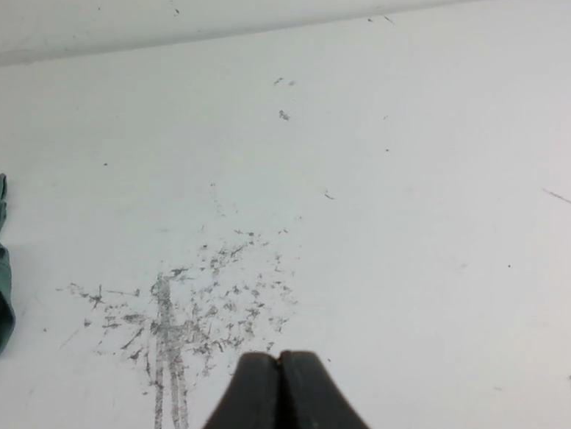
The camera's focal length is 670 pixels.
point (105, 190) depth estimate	21.7 inches
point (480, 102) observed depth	22.5 inches
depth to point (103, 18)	29.7 inches
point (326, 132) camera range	22.4 inches
